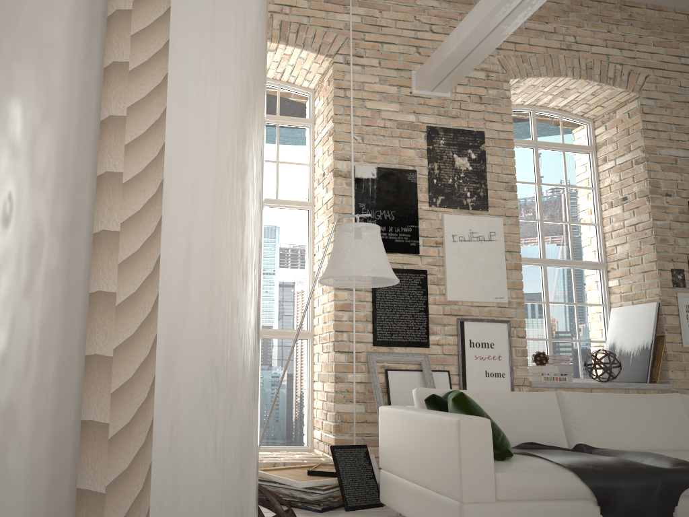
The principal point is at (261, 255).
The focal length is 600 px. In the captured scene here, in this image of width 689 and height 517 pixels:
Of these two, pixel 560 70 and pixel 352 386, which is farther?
pixel 560 70

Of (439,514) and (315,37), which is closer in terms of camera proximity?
(439,514)

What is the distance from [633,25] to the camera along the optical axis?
6.24 m

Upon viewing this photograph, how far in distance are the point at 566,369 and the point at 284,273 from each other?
9.25 ft

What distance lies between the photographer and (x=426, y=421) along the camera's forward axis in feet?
10.6

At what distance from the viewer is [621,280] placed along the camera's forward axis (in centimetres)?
618

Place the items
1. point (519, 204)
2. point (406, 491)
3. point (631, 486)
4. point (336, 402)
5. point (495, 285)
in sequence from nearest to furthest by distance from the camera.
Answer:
point (631, 486)
point (406, 491)
point (336, 402)
point (495, 285)
point (519, 204)

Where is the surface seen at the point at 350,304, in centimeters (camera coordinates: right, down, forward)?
(75, 42, 512)

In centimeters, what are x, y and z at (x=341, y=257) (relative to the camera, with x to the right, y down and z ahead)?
(43, 1, 327)

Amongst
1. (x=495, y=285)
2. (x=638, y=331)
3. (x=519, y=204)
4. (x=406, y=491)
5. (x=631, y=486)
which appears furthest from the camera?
(x=519, y=204)

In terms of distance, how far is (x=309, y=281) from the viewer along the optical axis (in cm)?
580

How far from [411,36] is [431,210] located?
1717mm

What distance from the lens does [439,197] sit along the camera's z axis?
545 centimetres

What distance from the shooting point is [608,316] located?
6.29m

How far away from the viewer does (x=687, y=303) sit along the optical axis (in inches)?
225

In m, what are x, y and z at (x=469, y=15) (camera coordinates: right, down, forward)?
(1.62, -1.87, 4.68)

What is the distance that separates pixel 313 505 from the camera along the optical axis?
3881 millimetres

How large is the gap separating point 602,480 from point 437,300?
2.43 m

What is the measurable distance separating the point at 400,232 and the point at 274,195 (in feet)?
4.34

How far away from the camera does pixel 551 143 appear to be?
6.56 m

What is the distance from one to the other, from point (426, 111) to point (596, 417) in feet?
9.91

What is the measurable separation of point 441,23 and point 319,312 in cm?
304
